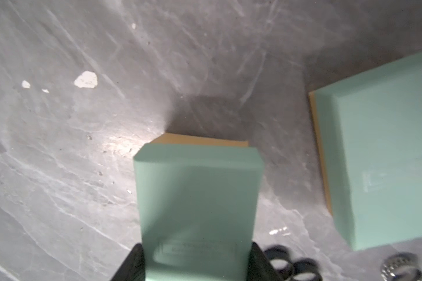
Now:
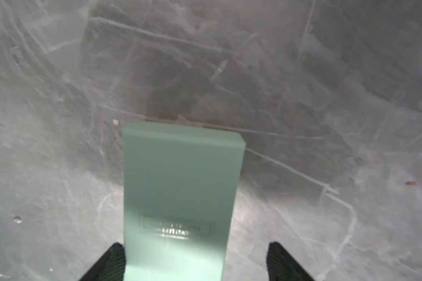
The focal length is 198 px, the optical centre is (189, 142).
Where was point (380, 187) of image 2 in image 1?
out of view
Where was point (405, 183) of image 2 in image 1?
out of view
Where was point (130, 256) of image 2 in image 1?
moved
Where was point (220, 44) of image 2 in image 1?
out of view
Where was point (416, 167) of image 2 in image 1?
out of view
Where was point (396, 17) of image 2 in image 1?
out of view
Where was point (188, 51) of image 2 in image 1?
out of view
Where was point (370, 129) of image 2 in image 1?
out of view
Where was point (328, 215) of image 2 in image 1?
out of view
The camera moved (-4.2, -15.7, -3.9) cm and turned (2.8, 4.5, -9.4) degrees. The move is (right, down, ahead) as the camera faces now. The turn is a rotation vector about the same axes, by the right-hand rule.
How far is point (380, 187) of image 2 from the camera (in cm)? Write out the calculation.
Same point in image 1: out of view, so can't triangulate
Depth ≈ 11.2 cm
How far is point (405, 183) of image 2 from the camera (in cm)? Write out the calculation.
Same point in image 1: out of view, so can't triangulate
Depth ≈ 11.1 cm
